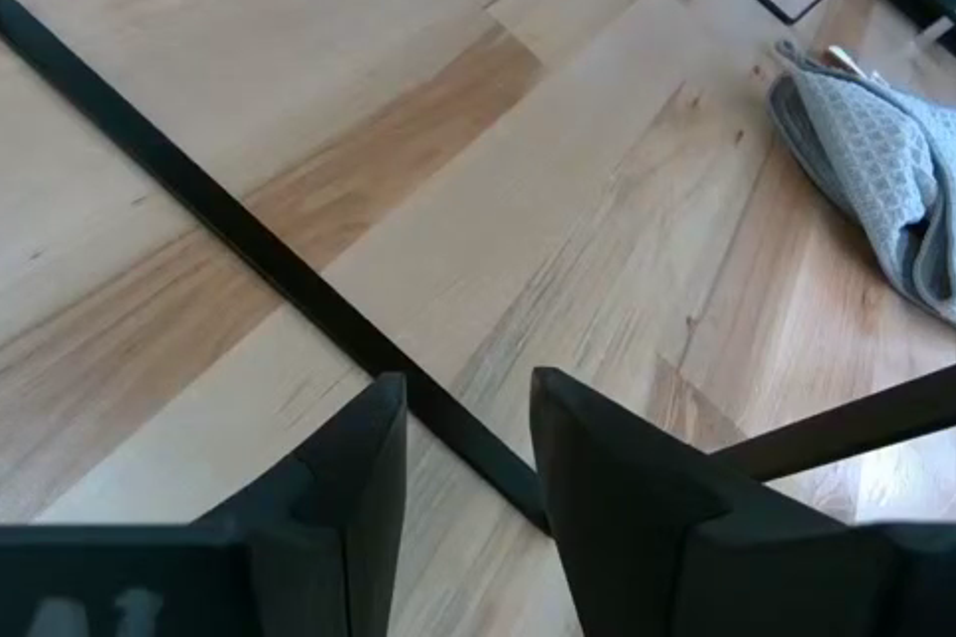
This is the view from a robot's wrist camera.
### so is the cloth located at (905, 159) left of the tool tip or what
no

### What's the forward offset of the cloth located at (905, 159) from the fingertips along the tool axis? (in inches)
7.4 inches

